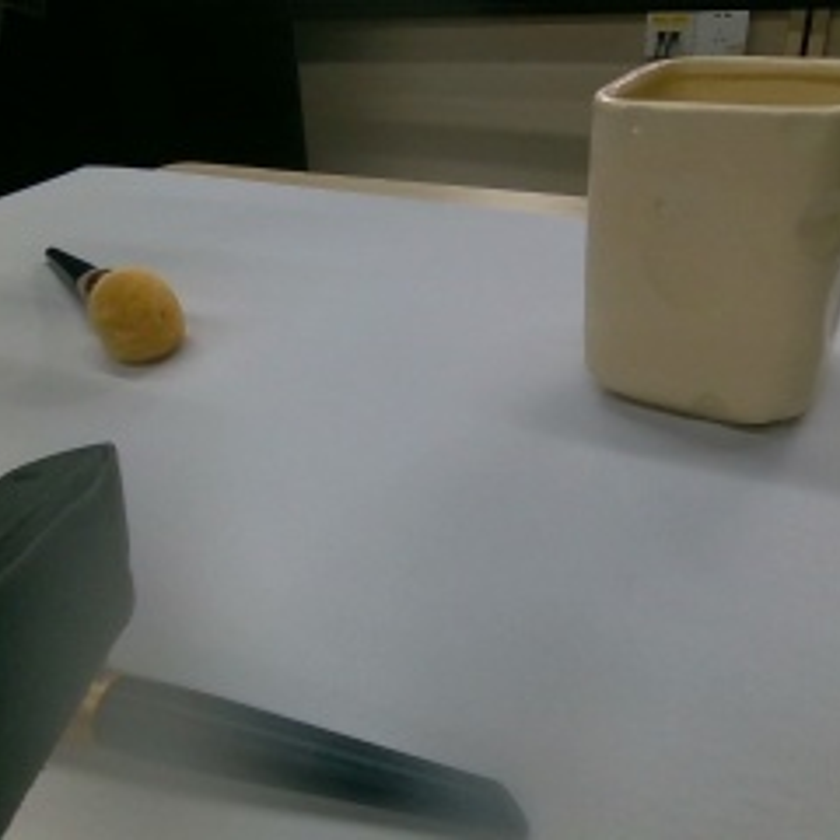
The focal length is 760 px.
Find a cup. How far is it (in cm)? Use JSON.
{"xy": [729, 134], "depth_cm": 21.6}
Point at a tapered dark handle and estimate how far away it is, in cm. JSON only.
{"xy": [162, 722], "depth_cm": 17.6}
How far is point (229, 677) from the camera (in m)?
0.197
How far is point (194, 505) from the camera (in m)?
0.259
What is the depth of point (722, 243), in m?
0.233
